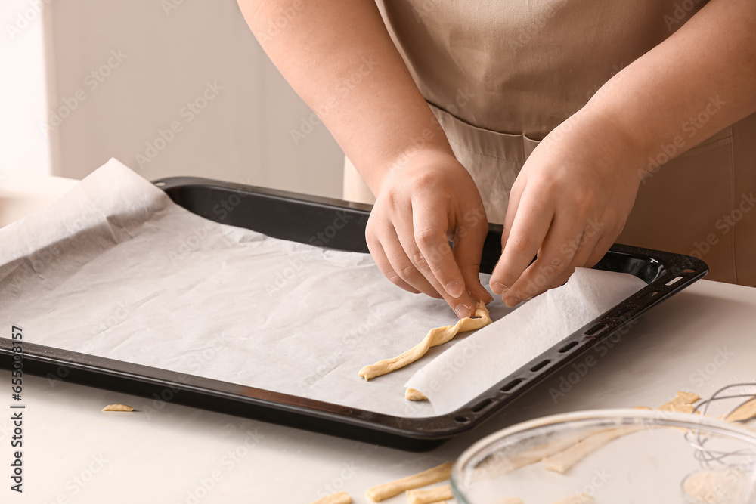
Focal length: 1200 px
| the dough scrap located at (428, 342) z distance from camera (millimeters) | 969 |
